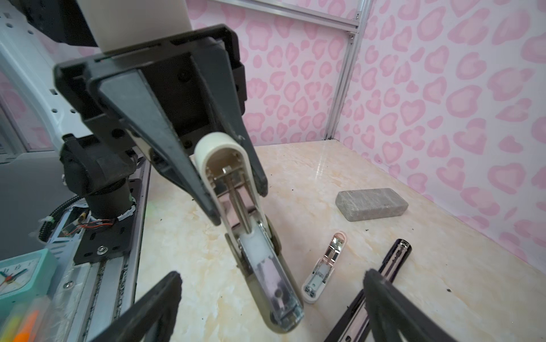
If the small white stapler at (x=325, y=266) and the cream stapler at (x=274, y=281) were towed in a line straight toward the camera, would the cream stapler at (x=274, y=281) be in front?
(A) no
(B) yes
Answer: B
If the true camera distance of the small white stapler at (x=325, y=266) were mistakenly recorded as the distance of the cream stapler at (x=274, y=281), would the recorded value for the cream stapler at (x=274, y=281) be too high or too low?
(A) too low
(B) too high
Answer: B
